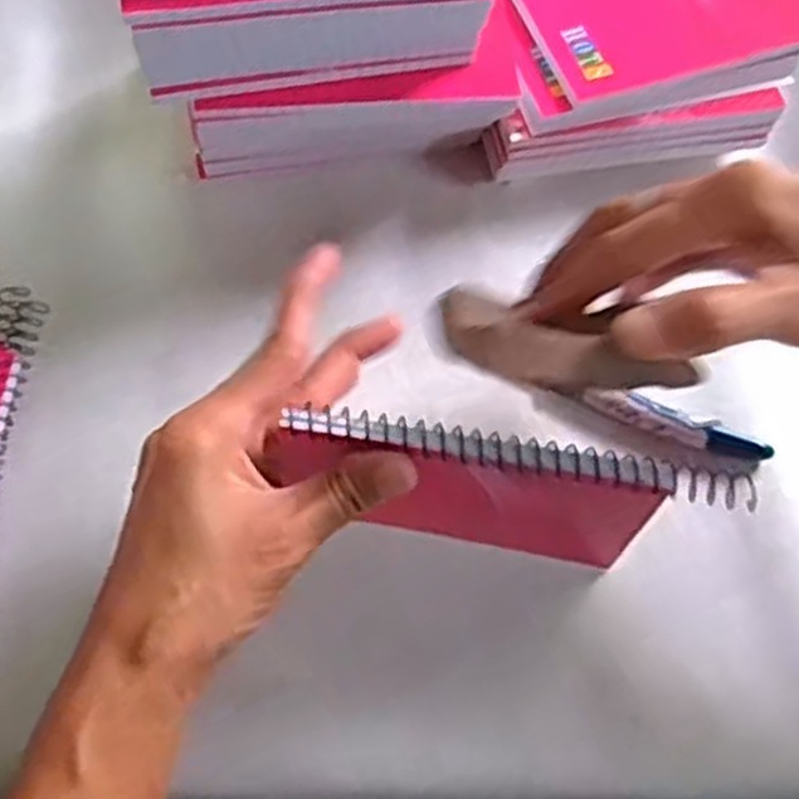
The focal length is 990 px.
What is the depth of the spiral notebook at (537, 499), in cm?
36.5
